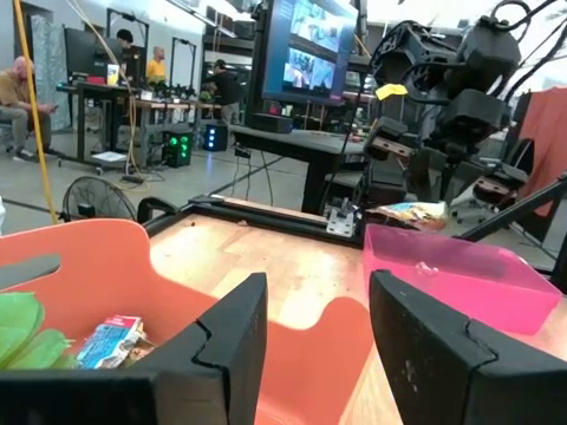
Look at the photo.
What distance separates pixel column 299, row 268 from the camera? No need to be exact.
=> roughly 633 mm
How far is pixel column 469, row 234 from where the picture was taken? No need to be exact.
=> roughly 725 mm
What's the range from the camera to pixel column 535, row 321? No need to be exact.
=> roughly 525 mm
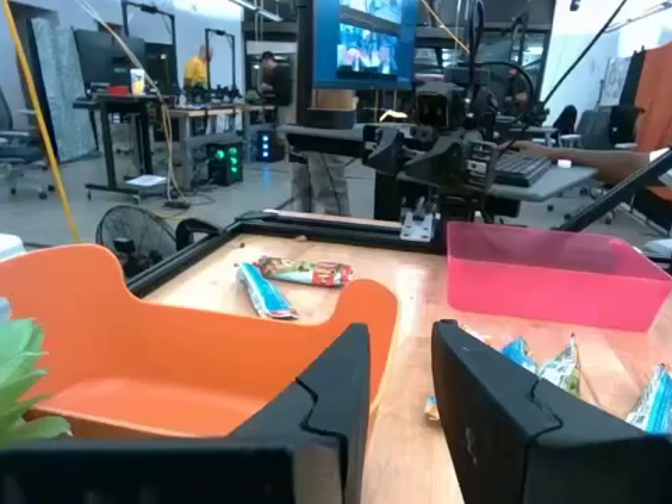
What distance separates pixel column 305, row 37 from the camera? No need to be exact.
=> roughly 1207 mm
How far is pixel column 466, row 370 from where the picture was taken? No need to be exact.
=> roughly 79 mm
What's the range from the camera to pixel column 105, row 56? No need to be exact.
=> roughly 4263 mm
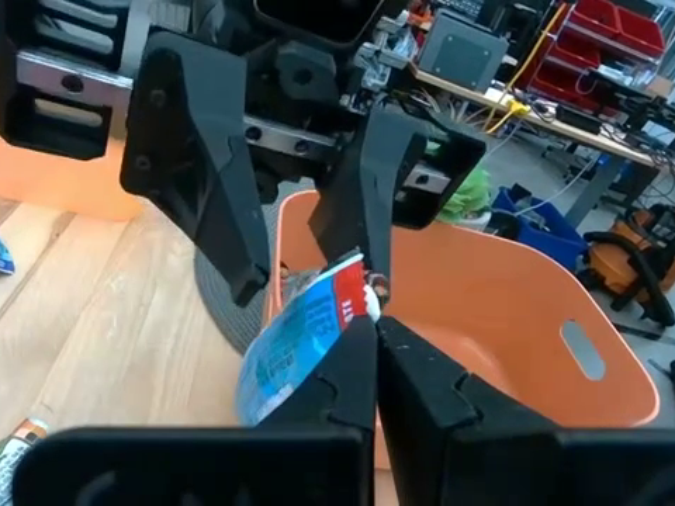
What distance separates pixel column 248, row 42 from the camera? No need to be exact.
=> roughly 149 mm
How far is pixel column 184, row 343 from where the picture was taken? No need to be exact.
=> roughly 354 mm
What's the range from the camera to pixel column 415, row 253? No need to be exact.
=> roughly 408 mm
